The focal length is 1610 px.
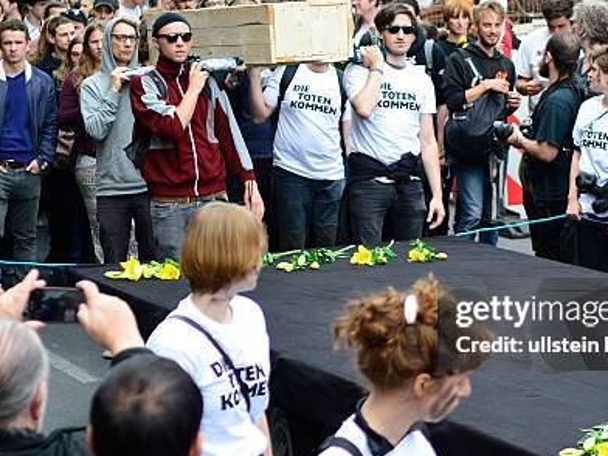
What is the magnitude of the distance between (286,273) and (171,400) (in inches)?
200

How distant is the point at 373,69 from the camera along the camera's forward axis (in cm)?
1024

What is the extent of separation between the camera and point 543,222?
10170 millimetres

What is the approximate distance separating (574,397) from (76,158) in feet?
19.8

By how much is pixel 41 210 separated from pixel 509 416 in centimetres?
689

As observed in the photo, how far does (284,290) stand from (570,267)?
1.46 m

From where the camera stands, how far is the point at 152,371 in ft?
11.3

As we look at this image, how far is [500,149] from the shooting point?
11.5 meters

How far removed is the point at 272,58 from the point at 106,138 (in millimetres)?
1203

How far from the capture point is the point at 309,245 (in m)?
10.6

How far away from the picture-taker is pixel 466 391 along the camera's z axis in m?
4.18

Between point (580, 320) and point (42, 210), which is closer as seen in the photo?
point (580, 320)

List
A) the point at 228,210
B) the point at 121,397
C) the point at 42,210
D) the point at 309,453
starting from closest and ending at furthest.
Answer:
the point at 121,397, the point at 228,210, the point at 309,453, the point at 42,210

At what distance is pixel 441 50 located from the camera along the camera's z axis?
1210cm

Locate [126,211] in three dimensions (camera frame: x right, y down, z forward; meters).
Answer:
(-1.11, -0.10, 10.07)

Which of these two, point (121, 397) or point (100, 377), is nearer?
point (121, 397)

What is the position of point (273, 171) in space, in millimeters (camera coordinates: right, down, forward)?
(-200, -375, 10681)

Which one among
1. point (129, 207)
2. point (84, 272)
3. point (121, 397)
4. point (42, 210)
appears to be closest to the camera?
point (121, 397)

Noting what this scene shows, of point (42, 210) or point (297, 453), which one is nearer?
point (297, 453)

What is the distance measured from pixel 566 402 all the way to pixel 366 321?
6.13 ft

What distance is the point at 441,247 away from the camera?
895 centimetres

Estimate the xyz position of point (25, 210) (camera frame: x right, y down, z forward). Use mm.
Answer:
(-1931, -124, 11234)

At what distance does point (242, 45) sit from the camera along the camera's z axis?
32.4 feet
